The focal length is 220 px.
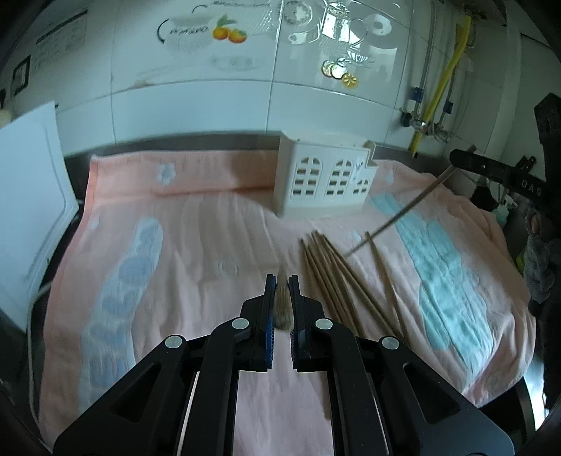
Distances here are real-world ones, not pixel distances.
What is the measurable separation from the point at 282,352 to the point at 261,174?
0.332 m

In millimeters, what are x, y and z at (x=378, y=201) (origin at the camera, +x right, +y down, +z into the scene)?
(235, -61, 493)

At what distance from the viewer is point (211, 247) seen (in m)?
0.304

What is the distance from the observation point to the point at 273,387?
170mm

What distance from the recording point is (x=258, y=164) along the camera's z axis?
417 millimetres

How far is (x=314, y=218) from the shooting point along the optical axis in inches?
15.61

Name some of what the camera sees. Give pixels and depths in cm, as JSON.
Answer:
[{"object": "white holder", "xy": [324, 179], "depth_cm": 35.1}, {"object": "towel", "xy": [175, 246], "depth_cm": 29.6}]

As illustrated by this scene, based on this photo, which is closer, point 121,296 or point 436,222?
point 121,296

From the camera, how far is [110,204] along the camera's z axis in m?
0.336

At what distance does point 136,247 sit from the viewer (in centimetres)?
28.0

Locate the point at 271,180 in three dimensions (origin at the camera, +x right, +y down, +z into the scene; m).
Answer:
(-0.023, -0.096, 0.442)

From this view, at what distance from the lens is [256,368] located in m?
0.063

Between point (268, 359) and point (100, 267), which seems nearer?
point (268, 359)

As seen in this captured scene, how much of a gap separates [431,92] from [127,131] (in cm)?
79.2

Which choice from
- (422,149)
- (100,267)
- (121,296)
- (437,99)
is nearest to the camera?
(121,296)

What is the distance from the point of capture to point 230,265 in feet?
0.937

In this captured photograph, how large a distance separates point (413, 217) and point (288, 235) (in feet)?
1.100

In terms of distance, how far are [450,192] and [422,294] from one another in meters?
0.462
